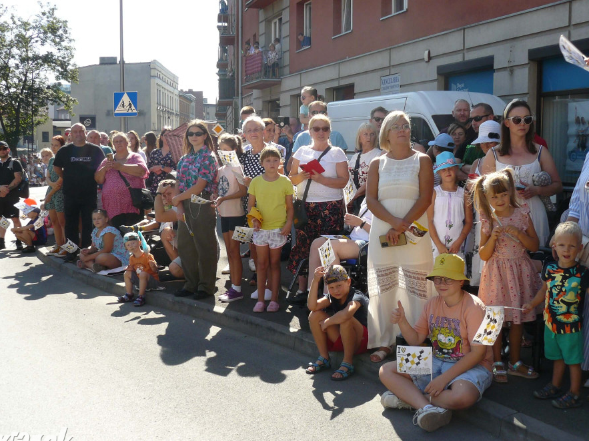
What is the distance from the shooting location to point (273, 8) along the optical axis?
26.9m

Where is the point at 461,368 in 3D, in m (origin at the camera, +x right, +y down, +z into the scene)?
(1.17, 1.04, 4.55)

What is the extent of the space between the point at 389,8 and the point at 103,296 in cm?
1243

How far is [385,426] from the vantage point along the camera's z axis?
14.7 ft

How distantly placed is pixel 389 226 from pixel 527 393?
70.8 inches

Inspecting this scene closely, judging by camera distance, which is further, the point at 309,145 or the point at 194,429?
the point at 309,145

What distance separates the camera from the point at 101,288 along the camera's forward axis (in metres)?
9.63

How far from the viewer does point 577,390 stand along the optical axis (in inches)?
176

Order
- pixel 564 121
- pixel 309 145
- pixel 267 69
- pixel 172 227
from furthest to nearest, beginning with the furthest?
pixel 267 69
pixel 564 121
pixel 172 227
pixel 309 145

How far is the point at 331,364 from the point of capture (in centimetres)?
583

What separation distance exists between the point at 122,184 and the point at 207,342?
4.35 meters

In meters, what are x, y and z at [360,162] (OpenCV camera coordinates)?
(0.80, -0.70, 7.80)

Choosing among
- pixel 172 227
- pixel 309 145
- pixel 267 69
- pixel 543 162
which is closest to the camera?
pixel 543 162

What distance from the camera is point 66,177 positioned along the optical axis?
36.5ft

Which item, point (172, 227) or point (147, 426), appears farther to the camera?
point (172, 227)

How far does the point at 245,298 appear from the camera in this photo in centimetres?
807

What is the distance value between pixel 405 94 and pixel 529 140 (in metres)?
5.21

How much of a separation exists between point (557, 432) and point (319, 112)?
671 cm

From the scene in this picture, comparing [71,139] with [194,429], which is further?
[71,139]

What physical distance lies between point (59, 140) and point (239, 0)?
54.9ft

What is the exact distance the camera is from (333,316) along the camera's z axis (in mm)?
5497

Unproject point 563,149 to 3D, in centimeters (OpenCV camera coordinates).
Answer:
(514, -135, 1226)

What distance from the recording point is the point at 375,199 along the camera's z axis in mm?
5792
